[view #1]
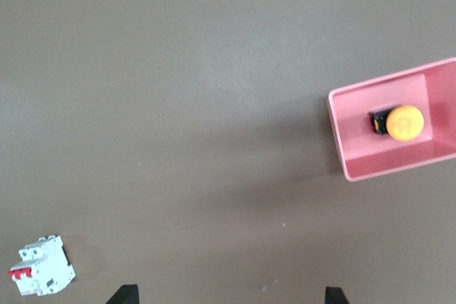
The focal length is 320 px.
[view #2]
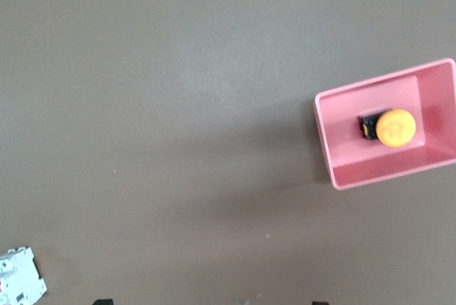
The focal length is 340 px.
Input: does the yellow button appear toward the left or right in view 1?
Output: right
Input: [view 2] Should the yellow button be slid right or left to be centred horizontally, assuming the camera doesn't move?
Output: left
